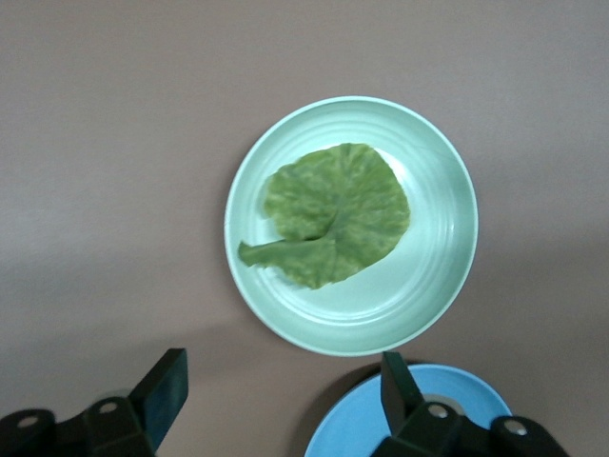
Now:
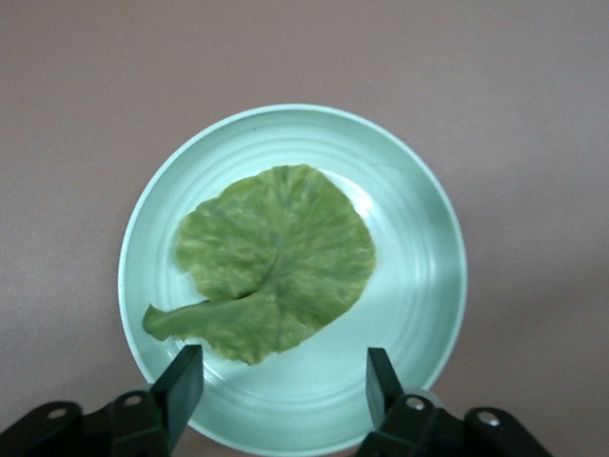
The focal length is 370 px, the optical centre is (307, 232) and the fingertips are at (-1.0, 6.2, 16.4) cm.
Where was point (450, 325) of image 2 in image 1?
[459, 276]
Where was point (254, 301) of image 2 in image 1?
[321, 243]
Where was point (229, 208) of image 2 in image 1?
[303, 172]
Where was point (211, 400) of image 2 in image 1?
[283, 310]
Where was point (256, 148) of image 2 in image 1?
[326, 127]
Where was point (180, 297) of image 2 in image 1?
[262, 236]
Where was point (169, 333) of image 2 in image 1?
[254, 262]
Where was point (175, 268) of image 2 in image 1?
[260, 214]
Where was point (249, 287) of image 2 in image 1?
[314, 233]
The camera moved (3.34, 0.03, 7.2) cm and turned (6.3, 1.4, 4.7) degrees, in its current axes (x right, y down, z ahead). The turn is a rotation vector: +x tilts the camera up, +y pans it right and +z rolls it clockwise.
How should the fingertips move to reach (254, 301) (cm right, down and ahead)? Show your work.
Match in image 1: (321, 243)
Lens distortion: small
With the camera's turn undone = (321, 243) rotated by (-6.3, -1.4, -4.7) degrees = (315, 283)
Shift in x = 315 - 254 = 61 px
Pixels from centre = 315 - 307 = 8 px
Depth = (focal length * move right - pixels from centre * move ahead) / shift = (370 * 3.34 - 8 * 7.2) / 61 = (1235.8 - 57.6) / 61 = 1178.2 / 61 = 19.3 cm
Right of the camera = (x - centre x) * depth / focal length = (254 - 307) * 19.3 / 370 = -2.8 cm
Down from the camera = (y - centre y) * depth / focal length = (301 - 232) * 19.3 / 370 = 3.6 cm
Offset = (right, down, depth) - fingertips = (-2.8, 3.6, 19.3) - (-1.0, 6.2, 16.4) = (-1.8, -2.6, 2.9) cm
Between the fingers? no
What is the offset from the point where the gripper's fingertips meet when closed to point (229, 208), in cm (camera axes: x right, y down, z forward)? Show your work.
Match in image 1: (303, 172)
Lens distortion: small
With the camera's turn undone = (303, 172) rotated by (-6.3, -1.4, -4.7) degrees = (291, 214)
Shift in x = 291 - 229 = 62 px
Pixels from centre = 291 - 307 = -16 px
Depth = (focal length * move right - pixels from centre * move ahead) / shift = (370 * 3.34 - (-16) * 7.2) / 62 = (1235.8 - (-115.2)) / 62 = 1351 / 62 = 21.8 cm
Right of the camera = (x - centre x) * depth / focal length = (229 - 307) * 21.8 / 370 = -4.6 cm
Down from the camera = (y - centre y) * depth / focal length = (208 - 232) * 21.8 / 370 = -1.4 cm
Offset = (right, down, depth) - fingertips = (-4.6, -1.4, 21.8) - (-1.0, 6.2, 16.4) = (-3.6, -7.6, 5.4) cm
Between the fingers? no
